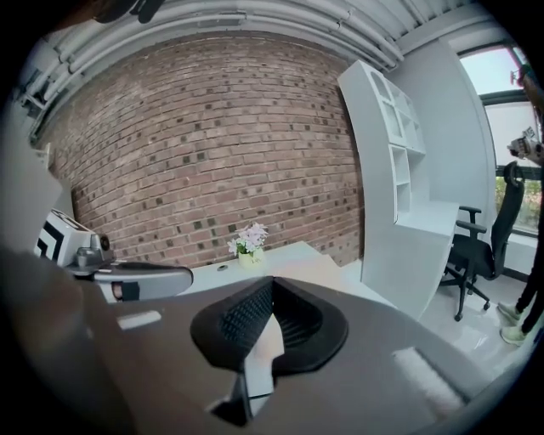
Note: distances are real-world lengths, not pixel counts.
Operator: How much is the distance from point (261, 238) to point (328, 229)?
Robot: 531 mm
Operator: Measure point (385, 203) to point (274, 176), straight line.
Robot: 726 mm
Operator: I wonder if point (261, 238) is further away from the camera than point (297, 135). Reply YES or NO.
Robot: NO
